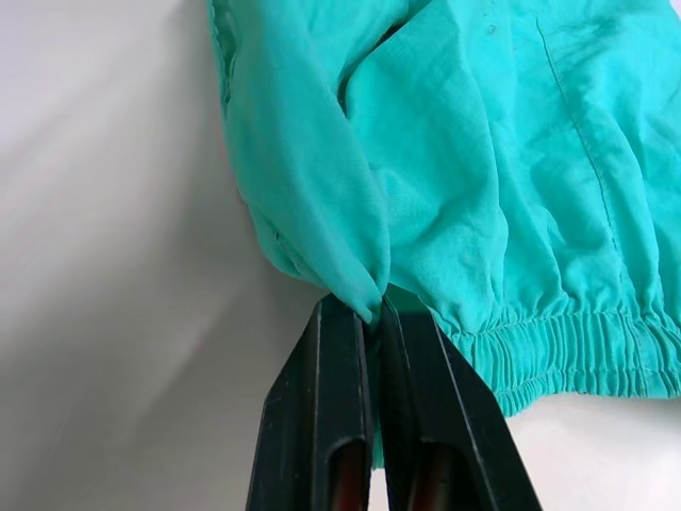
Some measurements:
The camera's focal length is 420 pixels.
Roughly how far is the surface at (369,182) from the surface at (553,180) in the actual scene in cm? 8.9 centimetres
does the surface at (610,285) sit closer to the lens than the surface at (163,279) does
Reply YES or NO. NO
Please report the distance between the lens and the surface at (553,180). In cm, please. 14.4 centimetres
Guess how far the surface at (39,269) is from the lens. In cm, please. 10.5 centimetres
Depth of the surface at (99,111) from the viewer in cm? 12.6 centimetres
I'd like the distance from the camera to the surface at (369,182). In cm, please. 9.0 centimetres
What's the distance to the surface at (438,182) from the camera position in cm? 11.8 centimetres
